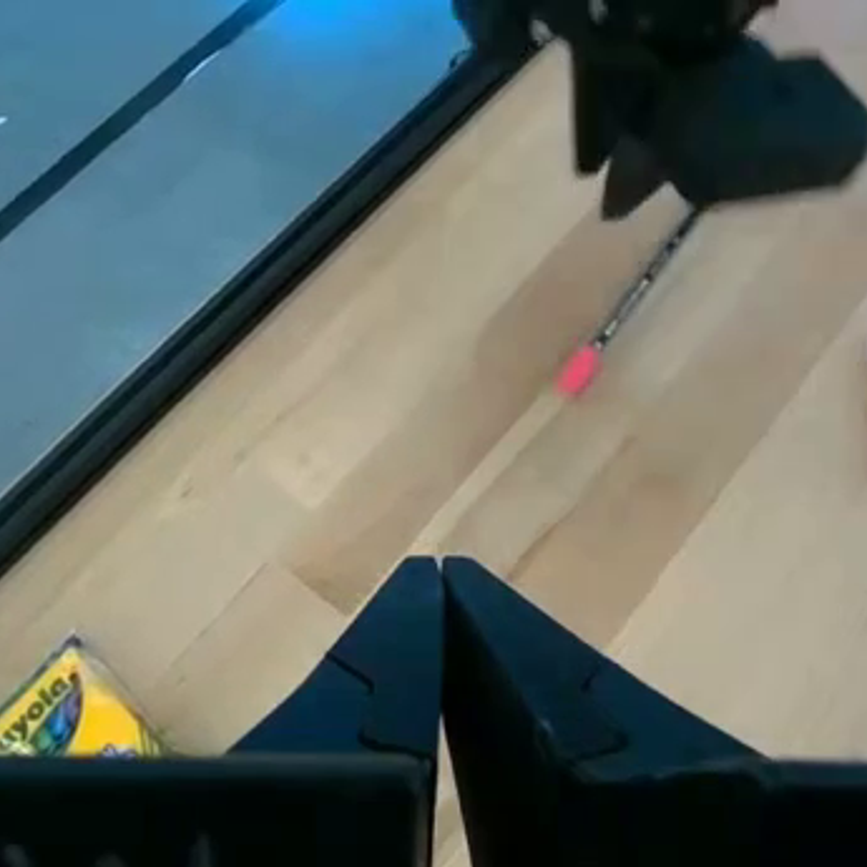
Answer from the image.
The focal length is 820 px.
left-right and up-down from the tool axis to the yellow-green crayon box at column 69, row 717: 13.0 cm to the left; 15.5 cm down
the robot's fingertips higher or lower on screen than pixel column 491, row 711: higher
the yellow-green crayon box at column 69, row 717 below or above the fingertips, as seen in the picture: below
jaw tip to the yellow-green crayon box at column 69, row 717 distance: 26.8 cm
